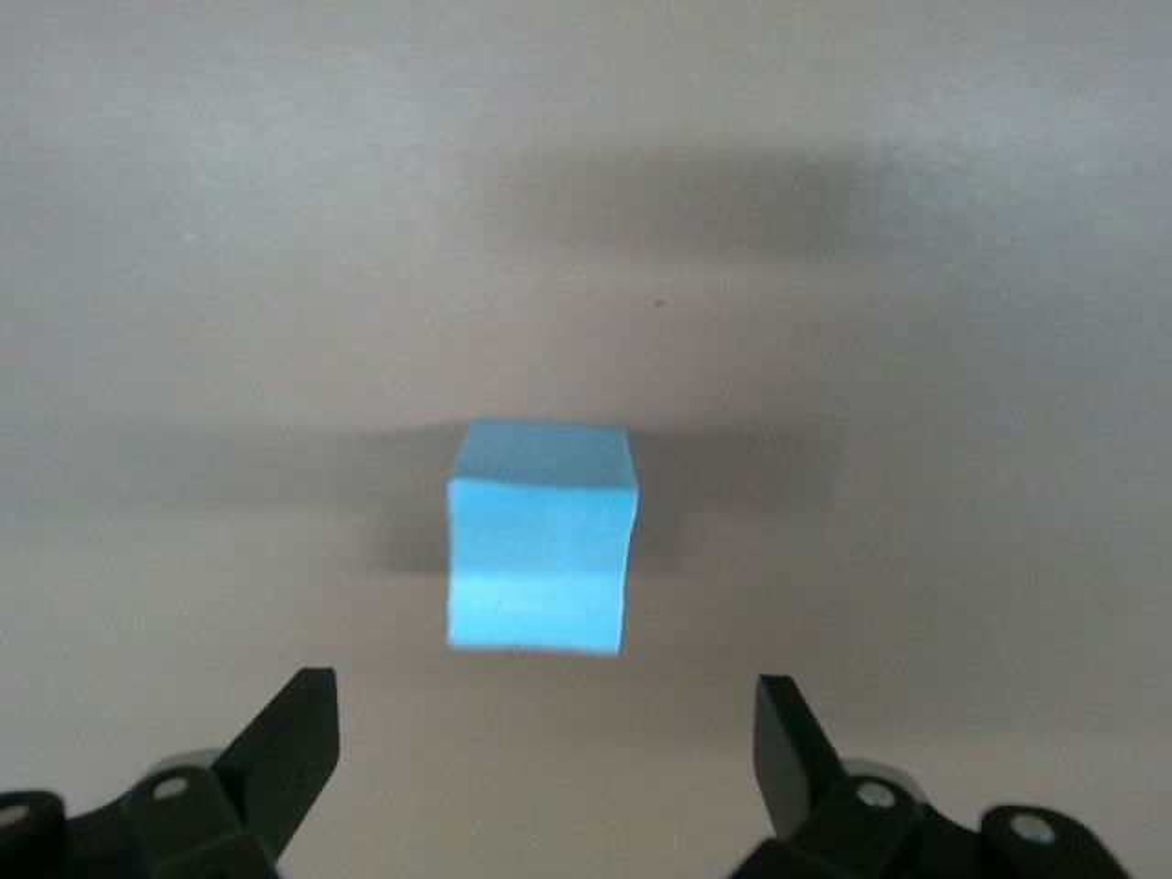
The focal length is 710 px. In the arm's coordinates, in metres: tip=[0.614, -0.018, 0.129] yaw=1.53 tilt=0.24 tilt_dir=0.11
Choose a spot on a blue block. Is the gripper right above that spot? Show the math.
Blue block: pixel (542, 541)
Spot straight below the gripper: (551, 573)
Error right in the image ≈ -0.001 m
Error up in the image ≈ 0.012 m
Image right, in the arm's axes = (cos(yaw), sin(yaw)) = (cos(1.53), sin(1.53)) = (0.041, 0.999)
Image up, in the arm's axes = (-sin(yaw), cos(yaw)) = (-0.999, 0.041)
Move = error right × image right + error up × image up = -0.001 × (0.041, 0.999) + 0.012 × (-0.999, 0.041) = (-0.012, -0.001) m
Target = tip + move = (0.614, -0.018) + (-0.012, -0.001) = (0.602, -0.019) m
Length of the move = √((-0.012)² + (-0.001)²) = 0.012 m
Lined up (within 0.02 m)? 0.012 < 0.02, so yes
